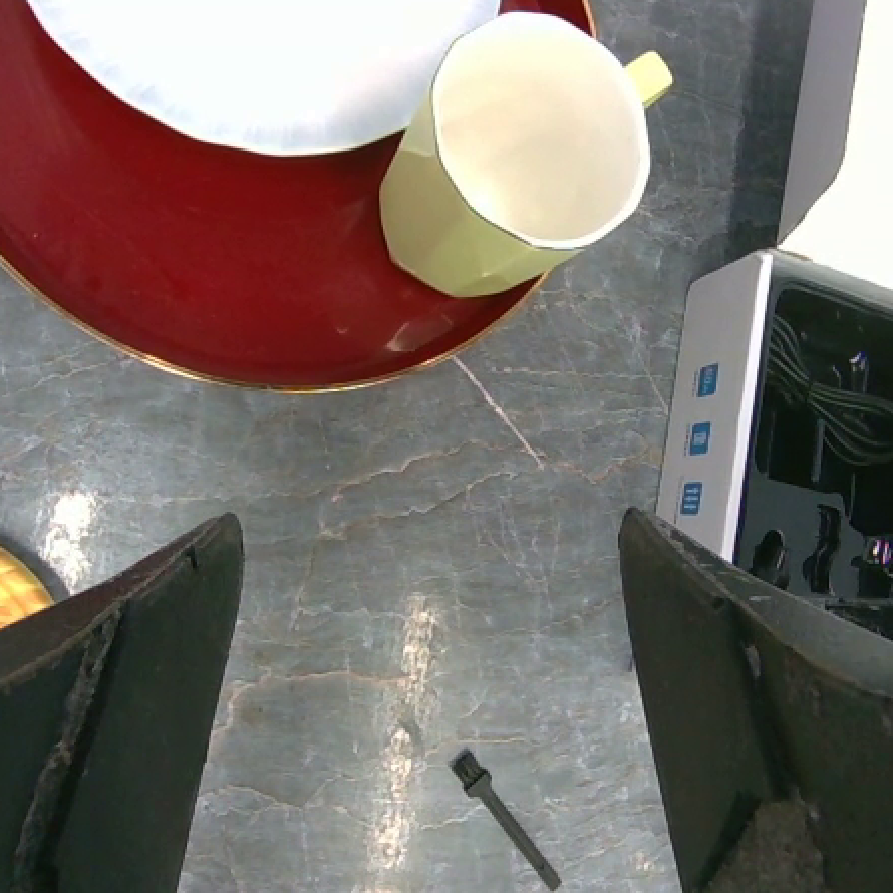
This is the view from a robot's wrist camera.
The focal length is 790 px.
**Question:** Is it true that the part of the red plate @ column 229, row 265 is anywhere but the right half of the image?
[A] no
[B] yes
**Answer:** B

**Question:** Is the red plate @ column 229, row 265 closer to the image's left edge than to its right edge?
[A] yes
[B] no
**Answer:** A

